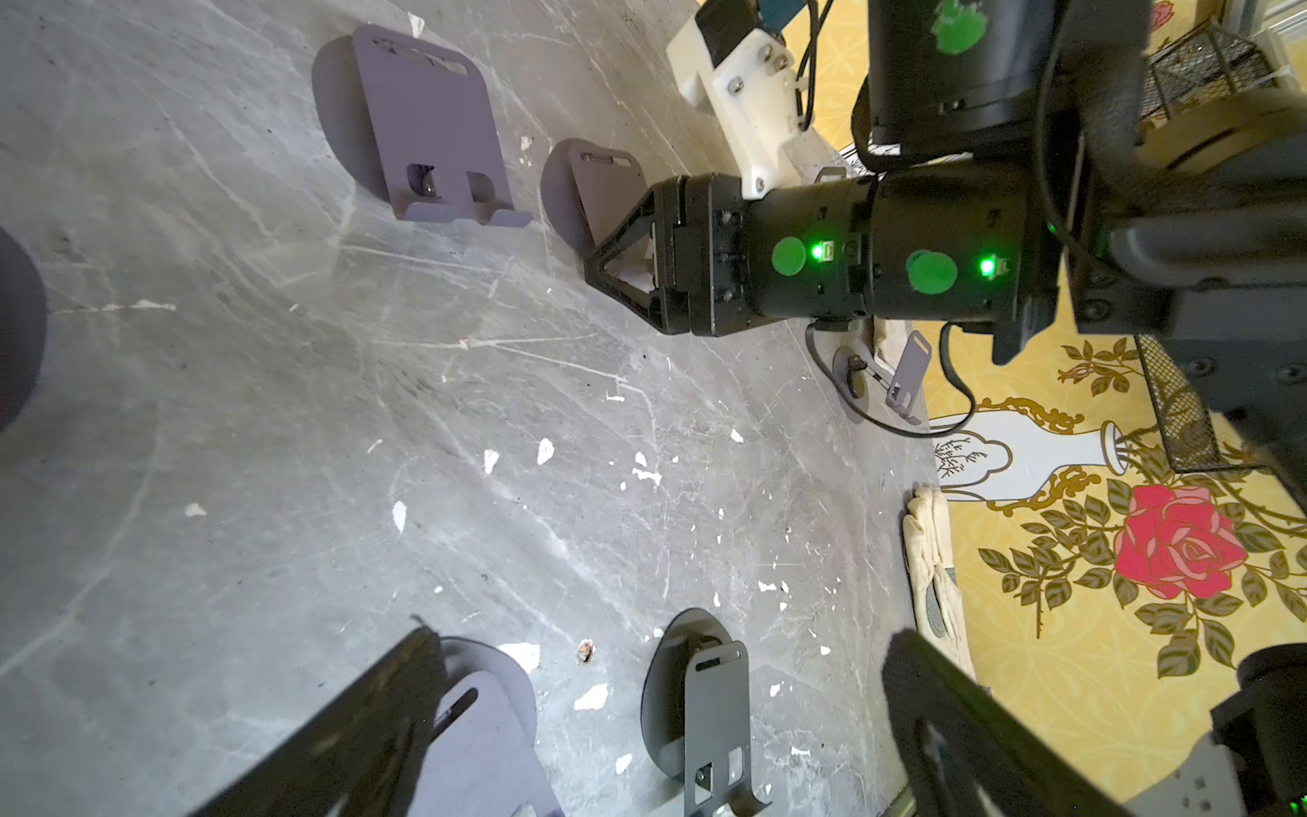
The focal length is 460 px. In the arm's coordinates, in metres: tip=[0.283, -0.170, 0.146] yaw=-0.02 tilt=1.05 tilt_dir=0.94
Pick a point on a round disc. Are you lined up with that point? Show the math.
Round disc: pixel (691, 625)
Where the gripper would land if lowered straight down: (423, 608)
Gap right in the image ≈ 0.160 m
Gap up in the image ≈ -0.020 m
Image right, in the arm's axes = (cos(yaw), sin(yaw)) = (cos(-0.02), sin(-0.02)) = (1.000, -0.020)
Image up, in the arm's axes = (-sin(yaw), cos(yaw)) = (0.020, 1.000)
Move = gap right × image right + gap up × image up = 0.160 × (1.000, -0.020) + (-0.020) × (0.020, 1.000) = (0.160, -0.023) m
New position = tip + move = (0.283, -0.170) + (0.160, -0.023) = (0.443, -0.193) m
Length of the move = √(0.160² + (-0.023)²) = 0.162 m
Lined up (within 0.02 m)? 0.162 ≥ 0.02, so no
